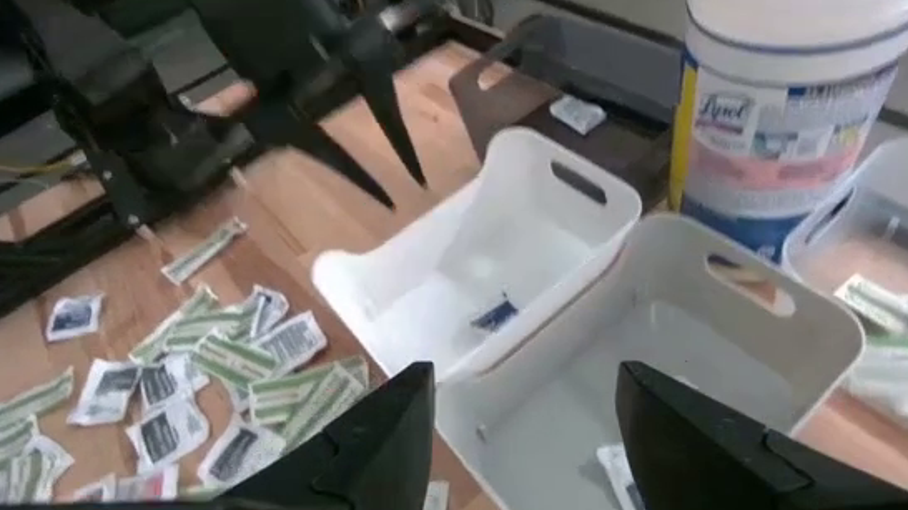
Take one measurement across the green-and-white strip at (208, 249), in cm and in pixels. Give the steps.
True size ~ 8.5 cm
Edge pixels: (169, 278), (244, 223)
Size in pixels = sqrt((244 - 169)**2 + (278 - 223)**2) = 93 px
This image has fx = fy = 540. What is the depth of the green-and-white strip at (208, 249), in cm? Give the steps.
Distance from the camera = focal length * true size / size in pixels = 540 * 8.5 / 93 = 49.4 cm
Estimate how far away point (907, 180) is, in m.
0.345
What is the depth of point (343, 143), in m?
0.581
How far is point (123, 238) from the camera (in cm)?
54.6
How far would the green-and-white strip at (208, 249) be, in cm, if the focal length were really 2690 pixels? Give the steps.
Distance from the camera = focal length * true size / size in pixels = 2690 * 8.5 / 93 = 245.9 cm
